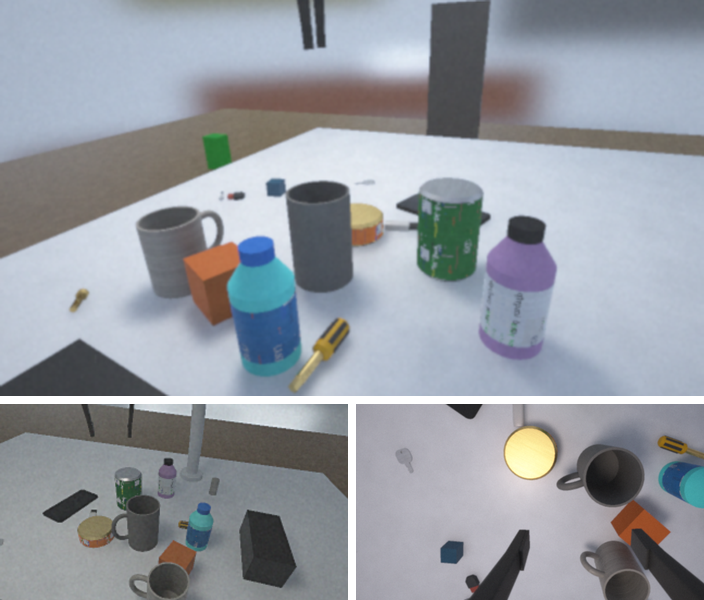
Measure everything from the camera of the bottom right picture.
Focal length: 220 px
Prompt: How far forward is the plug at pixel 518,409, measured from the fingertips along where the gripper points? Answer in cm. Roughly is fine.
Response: around 25 cm

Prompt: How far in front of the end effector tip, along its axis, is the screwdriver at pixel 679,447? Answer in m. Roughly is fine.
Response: around 0.25 m

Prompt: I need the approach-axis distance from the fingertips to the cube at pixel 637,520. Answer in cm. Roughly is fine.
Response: around 21 cm

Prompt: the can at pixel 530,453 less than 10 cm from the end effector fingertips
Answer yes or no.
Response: no

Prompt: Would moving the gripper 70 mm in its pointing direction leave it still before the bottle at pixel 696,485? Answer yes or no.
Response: yes

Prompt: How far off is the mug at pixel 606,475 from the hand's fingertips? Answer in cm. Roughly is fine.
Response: around 27 cm

